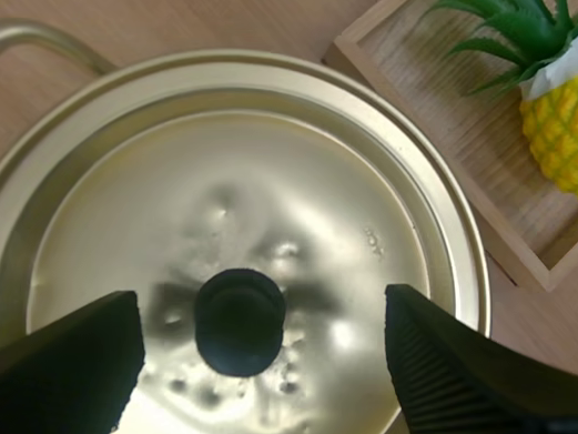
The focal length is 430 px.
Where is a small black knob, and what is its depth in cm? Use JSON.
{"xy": [241, 308], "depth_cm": 11.4}
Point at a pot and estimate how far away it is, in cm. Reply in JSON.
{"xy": [191, 165], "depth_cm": 13.8}
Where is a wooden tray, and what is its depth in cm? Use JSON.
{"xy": [539, 230], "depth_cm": 22.9}
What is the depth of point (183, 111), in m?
0.14
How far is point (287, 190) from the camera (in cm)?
14.3
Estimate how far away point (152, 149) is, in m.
0.14
